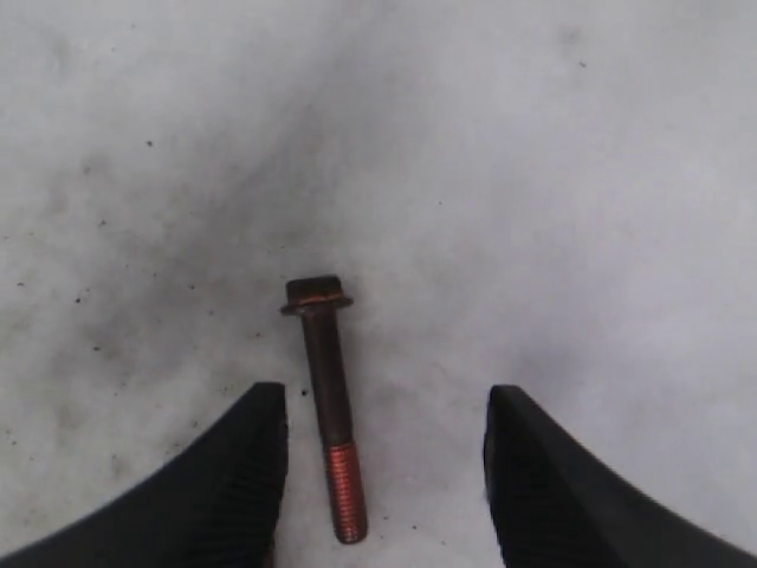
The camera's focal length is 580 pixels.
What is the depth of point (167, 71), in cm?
17.1
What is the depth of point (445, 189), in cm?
18.4
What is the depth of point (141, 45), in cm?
17.0
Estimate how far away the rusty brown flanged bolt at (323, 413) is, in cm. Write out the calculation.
Actual size ≈ 6.9 cm
Edges: (314, 277), (332, 525)
Size in the image = √((332 - 314)² + (525 - 277)²) = 249 px
Distance = focal length × actual size / size in the image = 580 × 6.9 / 249 = 16.1 cm
